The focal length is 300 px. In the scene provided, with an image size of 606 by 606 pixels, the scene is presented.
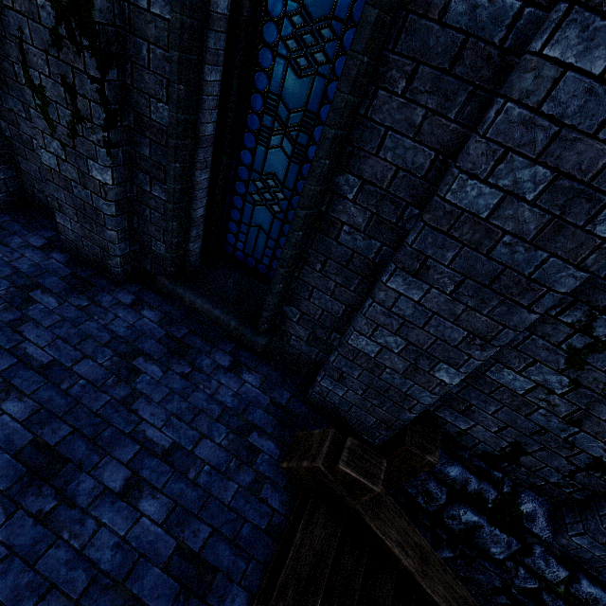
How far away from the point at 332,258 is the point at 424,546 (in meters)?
3.03

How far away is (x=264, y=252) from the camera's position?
12.0 feet

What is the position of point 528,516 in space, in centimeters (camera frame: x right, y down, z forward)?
(240, 227, 323)

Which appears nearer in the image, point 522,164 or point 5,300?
point 522,164

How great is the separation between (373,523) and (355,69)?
3.43 metres

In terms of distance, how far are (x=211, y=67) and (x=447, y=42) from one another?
1.68m

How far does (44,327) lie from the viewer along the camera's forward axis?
10.7 feet

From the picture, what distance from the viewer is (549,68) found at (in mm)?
1442

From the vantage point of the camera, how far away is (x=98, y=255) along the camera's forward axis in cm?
384

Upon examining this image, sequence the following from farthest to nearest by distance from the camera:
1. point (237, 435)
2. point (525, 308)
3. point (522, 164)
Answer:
point (237, 435) → point (525, 308) → point (522, 164)

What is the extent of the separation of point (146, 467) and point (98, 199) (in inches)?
109

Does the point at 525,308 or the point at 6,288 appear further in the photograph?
the point at 6,288

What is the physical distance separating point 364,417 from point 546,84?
303cm

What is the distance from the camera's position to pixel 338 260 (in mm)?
2783

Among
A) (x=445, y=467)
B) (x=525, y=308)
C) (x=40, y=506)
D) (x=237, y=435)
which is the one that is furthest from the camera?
(x=445, y=467)

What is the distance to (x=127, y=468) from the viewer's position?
103 inches

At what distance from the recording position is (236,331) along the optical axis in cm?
345

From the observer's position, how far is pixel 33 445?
2521 mm

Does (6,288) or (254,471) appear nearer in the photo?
(254,471)

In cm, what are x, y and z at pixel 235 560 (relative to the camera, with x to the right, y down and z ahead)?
(-54, 205, 242)

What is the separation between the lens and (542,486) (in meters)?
3.19

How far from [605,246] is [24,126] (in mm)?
5631

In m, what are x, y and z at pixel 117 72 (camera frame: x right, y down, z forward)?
(-1.60, -1.99, 2.62)
